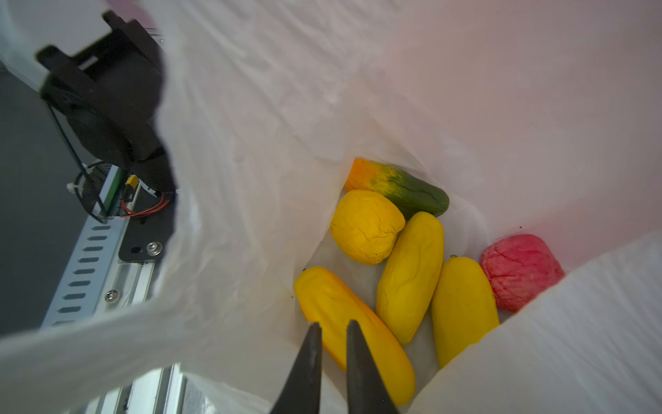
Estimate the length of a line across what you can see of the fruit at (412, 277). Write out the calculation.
Actual size ~ 4.8 cm
Edge pixels: (385, 267), (435, 286)
Size in pixels = sqrt((435 - 385)**2 + (286 - 267)**2) = 53 px
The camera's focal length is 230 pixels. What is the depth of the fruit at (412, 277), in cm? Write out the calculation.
Distance from the camera = focal length * actual size / size in pixels = 230 * 4.8 / 53 = 20.8 cm
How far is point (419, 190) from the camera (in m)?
0.257
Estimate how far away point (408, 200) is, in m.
0.253
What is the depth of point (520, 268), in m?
0.203
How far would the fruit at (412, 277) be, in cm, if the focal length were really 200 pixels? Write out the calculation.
Distance from the camera = focal length * actual size / size in pixels = 200 * 4.8 / 53 = 18.1 cm
